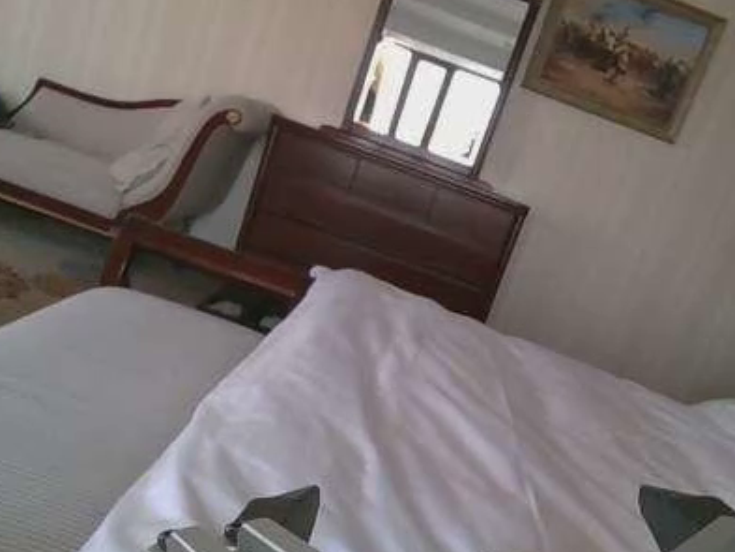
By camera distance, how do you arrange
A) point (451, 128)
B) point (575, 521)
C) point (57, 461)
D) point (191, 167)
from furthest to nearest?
point (451, 128)
point (191, 167)
point (57, 461)
point (575, 521)

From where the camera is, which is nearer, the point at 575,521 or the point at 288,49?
the point at 575,521

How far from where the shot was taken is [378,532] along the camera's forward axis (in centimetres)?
68.6

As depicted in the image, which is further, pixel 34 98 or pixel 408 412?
pixel 34 98

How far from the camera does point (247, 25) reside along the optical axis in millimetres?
3582

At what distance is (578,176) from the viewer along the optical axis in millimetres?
3557

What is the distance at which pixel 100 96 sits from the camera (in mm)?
3689

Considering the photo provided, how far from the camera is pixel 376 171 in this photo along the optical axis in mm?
3174

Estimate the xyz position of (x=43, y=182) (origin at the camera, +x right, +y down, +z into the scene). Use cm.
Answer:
(-125.7, -35.9, 304.8)

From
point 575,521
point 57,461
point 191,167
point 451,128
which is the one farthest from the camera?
point 451,128

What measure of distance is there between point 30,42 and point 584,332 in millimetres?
2995

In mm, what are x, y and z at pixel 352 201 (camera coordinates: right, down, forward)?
(-56, -313, 3199)

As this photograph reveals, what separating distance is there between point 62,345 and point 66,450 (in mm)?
358

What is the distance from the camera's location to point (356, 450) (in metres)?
0.844

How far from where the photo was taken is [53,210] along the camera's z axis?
3048 mm

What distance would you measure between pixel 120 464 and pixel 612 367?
10.288 feet

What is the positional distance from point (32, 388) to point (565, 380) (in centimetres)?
95.9

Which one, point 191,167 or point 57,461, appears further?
point 191,167

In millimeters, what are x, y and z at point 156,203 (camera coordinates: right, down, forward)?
(-818, -279, 3005)

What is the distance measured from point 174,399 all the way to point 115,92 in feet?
9.254

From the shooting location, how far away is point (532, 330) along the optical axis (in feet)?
12.111

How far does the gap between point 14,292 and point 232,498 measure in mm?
2304

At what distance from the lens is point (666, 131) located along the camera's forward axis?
136.89 inches
